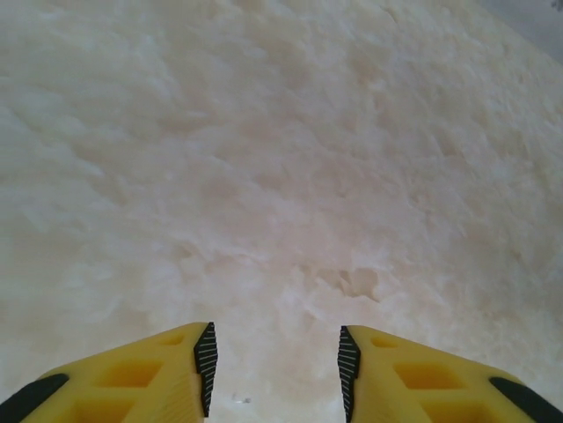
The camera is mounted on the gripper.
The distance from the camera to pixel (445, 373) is 69 millimetres.
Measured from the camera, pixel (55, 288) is 206 millimetres away.
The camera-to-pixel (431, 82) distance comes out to 394 millimetres.
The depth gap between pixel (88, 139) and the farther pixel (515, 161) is 191 millimetres.
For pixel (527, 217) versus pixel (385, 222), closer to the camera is pixel (385, 222).
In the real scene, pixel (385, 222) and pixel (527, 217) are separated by 217 millimetres, point to point.
